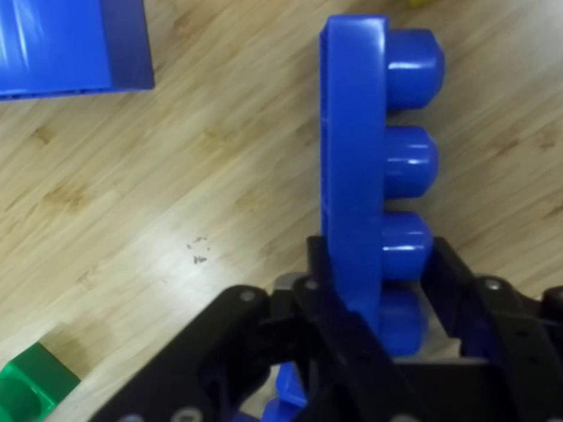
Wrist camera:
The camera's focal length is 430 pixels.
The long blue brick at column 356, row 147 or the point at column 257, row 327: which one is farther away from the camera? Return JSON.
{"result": "long blue brick at column 356, row 147"}
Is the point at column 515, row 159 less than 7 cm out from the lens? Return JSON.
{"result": false}
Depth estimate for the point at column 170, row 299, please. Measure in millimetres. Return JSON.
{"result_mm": 197}
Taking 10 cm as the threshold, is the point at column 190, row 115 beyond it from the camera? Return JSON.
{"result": true}
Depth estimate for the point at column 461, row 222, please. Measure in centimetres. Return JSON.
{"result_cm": 16.3}
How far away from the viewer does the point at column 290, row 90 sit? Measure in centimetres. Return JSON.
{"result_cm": 16.3}
